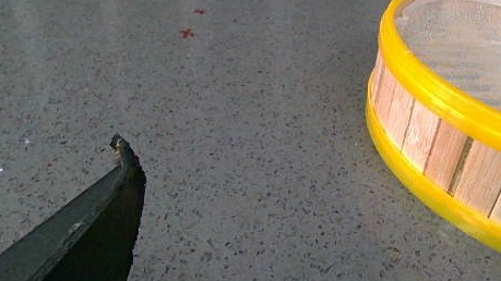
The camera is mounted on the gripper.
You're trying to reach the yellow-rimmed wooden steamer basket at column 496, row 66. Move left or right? Right.
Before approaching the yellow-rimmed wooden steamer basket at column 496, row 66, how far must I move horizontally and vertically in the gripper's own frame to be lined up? Right 13.9 cm and down 7.6 cm.
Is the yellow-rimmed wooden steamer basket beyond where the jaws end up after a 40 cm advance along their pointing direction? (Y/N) N.
